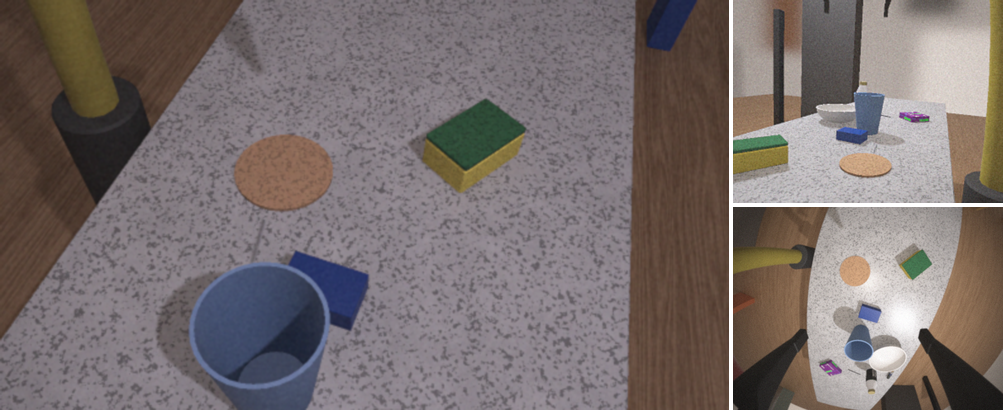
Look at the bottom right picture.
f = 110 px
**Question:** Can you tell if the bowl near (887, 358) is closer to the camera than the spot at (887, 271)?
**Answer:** no

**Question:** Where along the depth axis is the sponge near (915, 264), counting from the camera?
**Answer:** 298 millimeters

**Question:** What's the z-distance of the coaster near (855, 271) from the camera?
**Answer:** 344 millimeters

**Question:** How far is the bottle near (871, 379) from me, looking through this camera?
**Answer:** 420 millimeters

